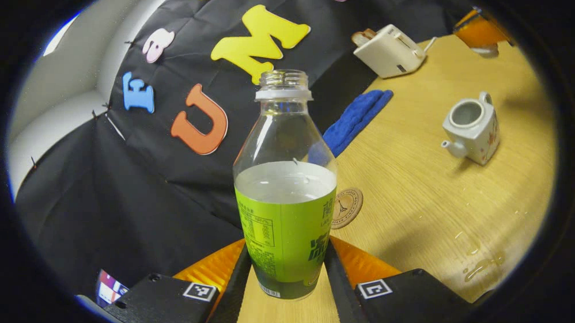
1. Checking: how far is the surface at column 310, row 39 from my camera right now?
55.0 centimeters, roughly.
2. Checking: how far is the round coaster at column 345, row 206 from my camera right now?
30.4 centimeters, roughly.
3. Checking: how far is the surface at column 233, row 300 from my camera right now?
6.6 centimeters, roughly.
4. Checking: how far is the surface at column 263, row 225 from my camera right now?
9.2 centimeters, roughly.
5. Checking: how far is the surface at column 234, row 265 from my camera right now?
9.7 centimeters, roughly.
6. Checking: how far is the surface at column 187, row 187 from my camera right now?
82.8 centimeters, roughly.
